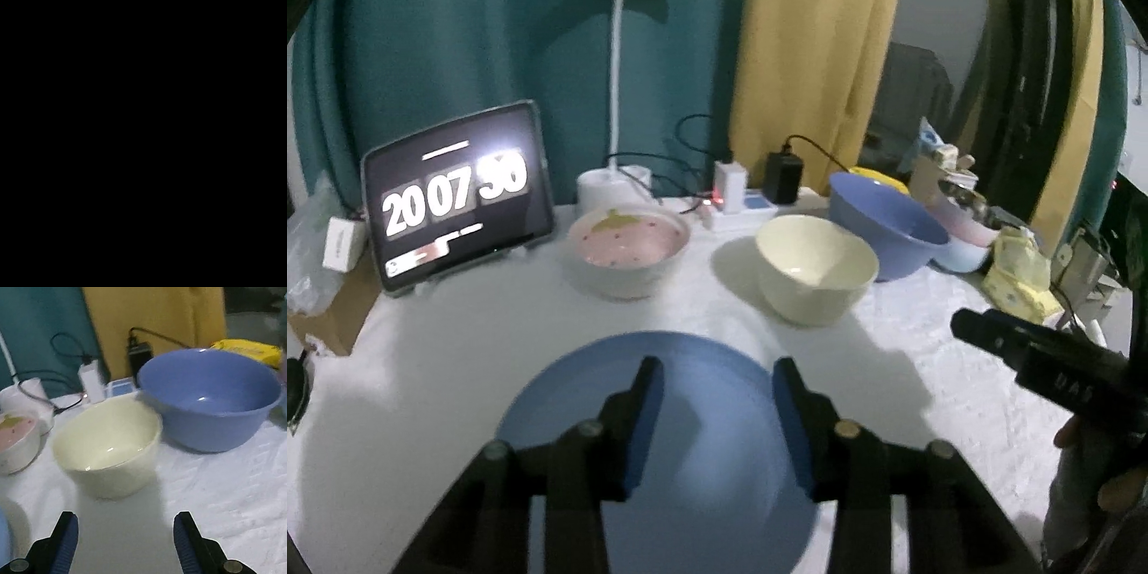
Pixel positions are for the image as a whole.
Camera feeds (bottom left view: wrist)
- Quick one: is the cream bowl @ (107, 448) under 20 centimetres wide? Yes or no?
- yes
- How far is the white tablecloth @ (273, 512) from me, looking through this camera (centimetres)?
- 21.3 centimetres
